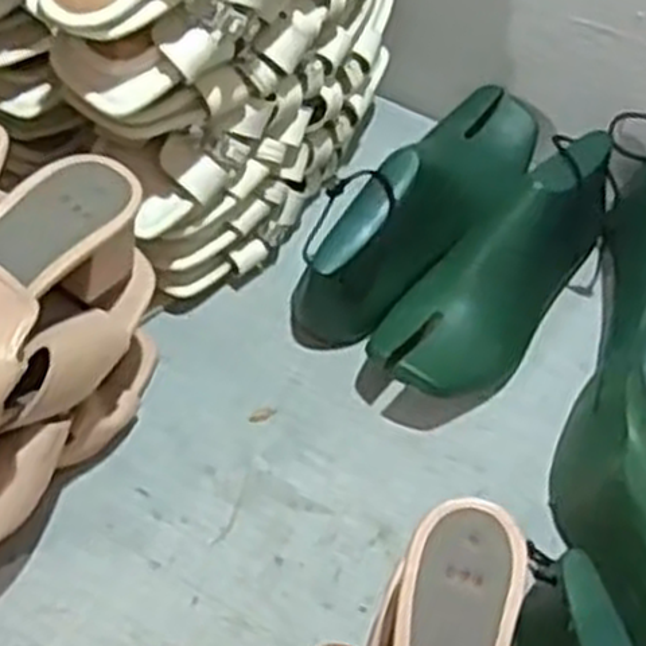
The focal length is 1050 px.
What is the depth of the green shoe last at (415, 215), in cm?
72.8
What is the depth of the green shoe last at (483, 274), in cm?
69.8
